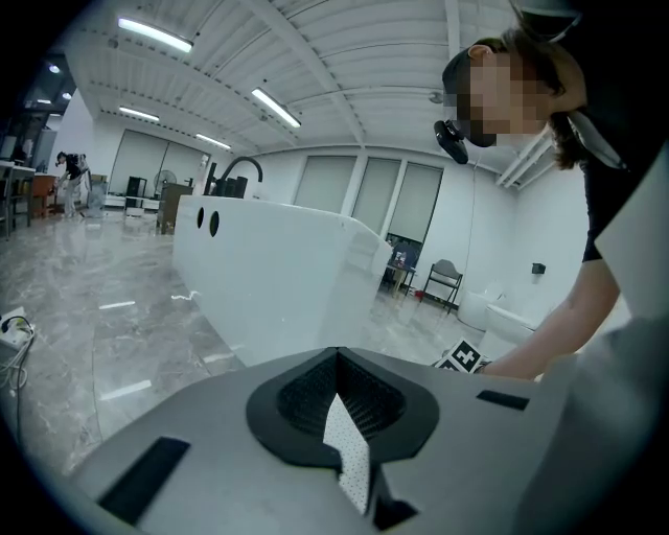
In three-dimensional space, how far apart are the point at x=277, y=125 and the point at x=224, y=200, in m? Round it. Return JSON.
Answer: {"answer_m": 4.12}
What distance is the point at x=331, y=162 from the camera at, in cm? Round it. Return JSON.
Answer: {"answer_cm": 358}
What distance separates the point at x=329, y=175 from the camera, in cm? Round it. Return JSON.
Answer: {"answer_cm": 363}
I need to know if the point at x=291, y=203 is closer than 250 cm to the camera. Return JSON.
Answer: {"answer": false}
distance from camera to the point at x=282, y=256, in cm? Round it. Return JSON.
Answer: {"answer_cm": 36}
